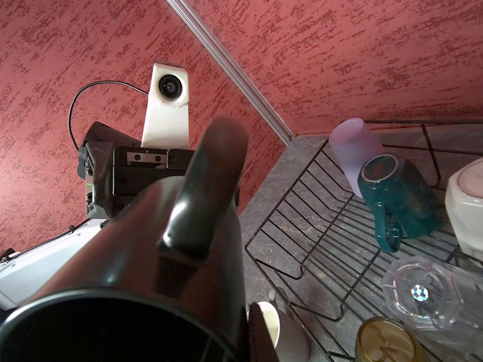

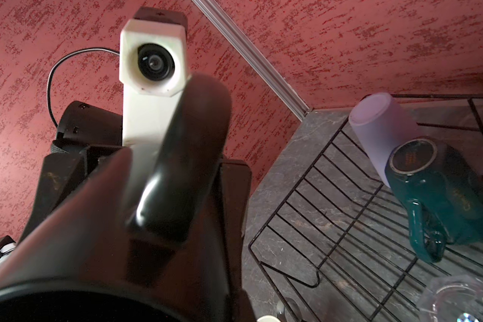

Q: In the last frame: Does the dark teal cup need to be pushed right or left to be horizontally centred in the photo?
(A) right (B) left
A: B
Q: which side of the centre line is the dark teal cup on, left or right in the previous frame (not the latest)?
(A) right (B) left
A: A
